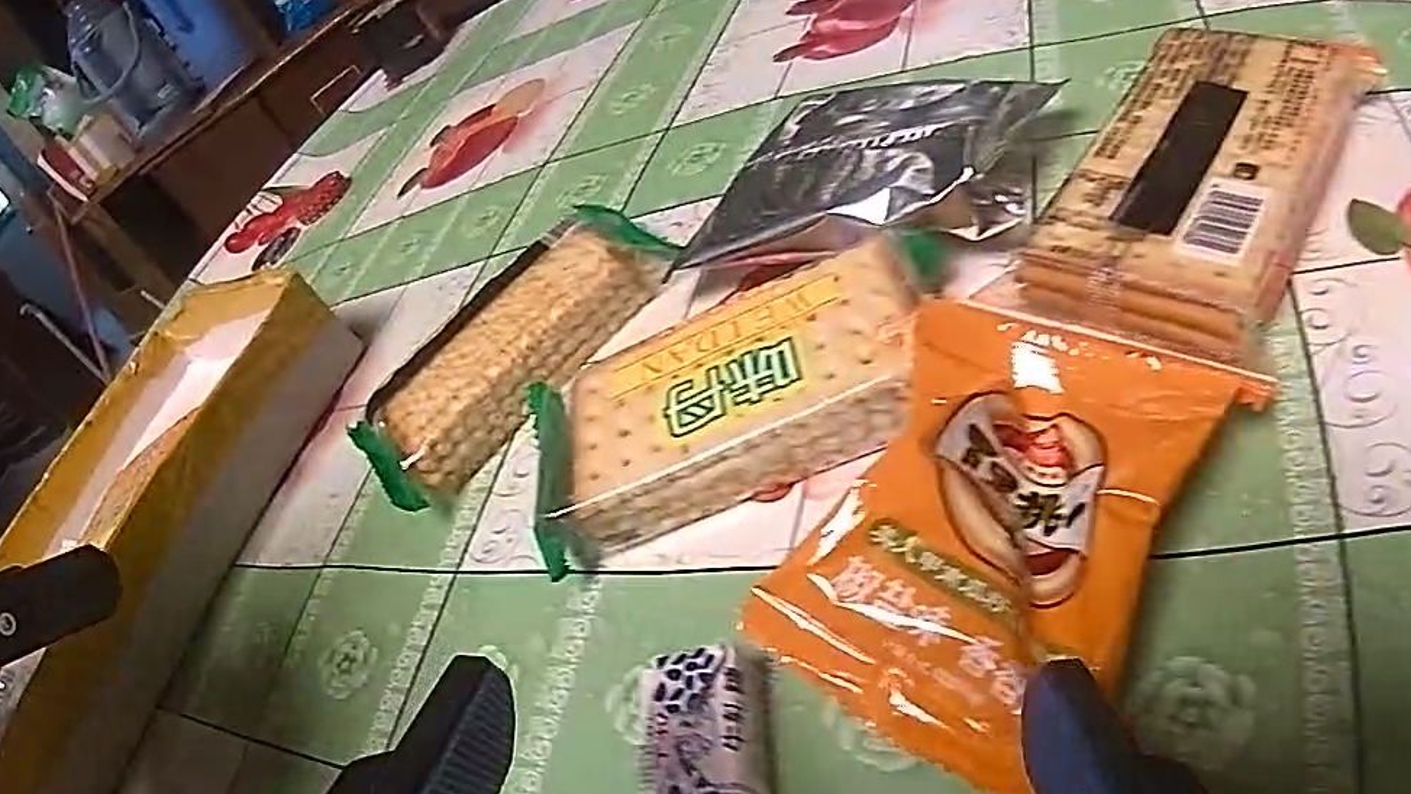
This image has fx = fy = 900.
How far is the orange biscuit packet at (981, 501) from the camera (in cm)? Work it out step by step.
Real size ≈ 4.8 cm
Edge pixels: (890, 447), (1138, 595)
Apparent size = √((1138 − 890)² + (595 − 447)²) = 289 px
Depth = focal length × real size / apparent size = 900 × 4.8 / 289 = 14.9 cm
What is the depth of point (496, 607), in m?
0.21
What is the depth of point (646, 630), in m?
0.18
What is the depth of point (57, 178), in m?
1.55
